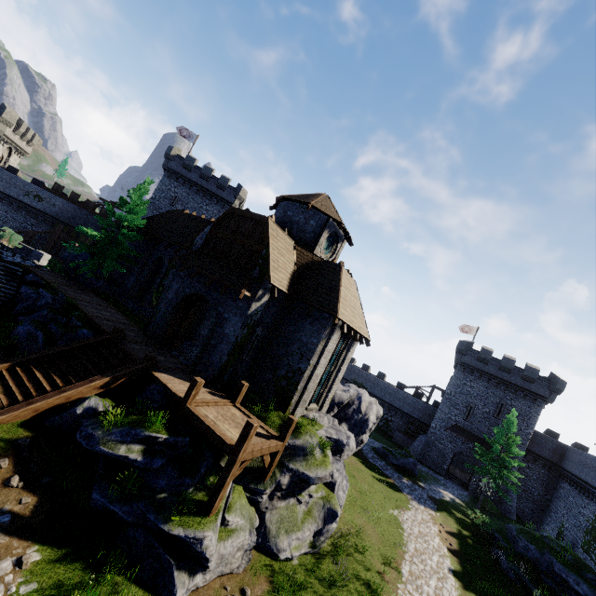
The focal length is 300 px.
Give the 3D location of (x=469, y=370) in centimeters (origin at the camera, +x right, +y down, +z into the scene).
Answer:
(2310, 970, 4006)

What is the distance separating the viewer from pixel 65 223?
1554 inches

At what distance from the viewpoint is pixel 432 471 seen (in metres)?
36.7

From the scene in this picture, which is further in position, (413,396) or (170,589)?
(413,396)

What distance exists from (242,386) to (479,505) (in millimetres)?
30869

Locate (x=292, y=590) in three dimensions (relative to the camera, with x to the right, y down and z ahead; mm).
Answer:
(-185, 10558, 10742)

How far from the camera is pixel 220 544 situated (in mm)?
9852

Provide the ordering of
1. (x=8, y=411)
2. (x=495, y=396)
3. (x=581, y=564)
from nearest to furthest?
1. (x=8, y=411)
2. (x=581, y=564)
3. (x=495, y=396)

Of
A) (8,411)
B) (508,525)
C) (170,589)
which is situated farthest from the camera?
(508,525)

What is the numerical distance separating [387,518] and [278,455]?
1221 centimetres

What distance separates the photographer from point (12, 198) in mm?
37625

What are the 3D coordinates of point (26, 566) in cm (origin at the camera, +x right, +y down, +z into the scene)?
(-684, 677, 751)

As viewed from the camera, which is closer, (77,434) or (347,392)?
(77,434)

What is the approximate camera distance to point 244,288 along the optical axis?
1430cm

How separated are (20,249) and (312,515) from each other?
32953mm

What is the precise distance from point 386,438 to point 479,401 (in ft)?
43.3

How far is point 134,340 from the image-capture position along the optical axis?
51.3 feet

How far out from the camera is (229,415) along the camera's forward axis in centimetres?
1259

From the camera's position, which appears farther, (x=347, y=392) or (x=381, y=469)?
(x=381, y=469)

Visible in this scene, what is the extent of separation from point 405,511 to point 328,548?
1139 centimetres

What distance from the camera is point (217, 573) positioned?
9641 mm

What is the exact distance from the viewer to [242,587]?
995 cm

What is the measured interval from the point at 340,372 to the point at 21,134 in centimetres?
5148
